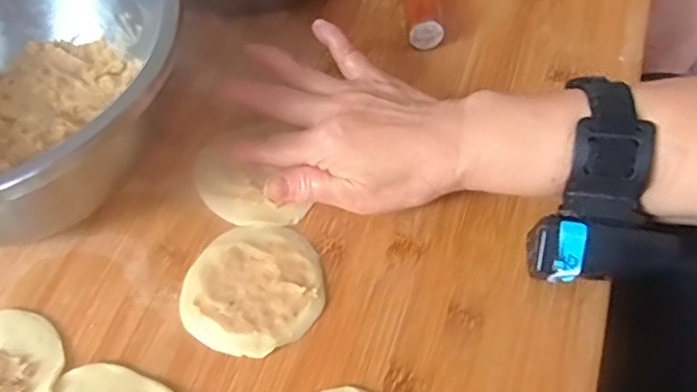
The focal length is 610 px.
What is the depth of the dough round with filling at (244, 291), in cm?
34.6
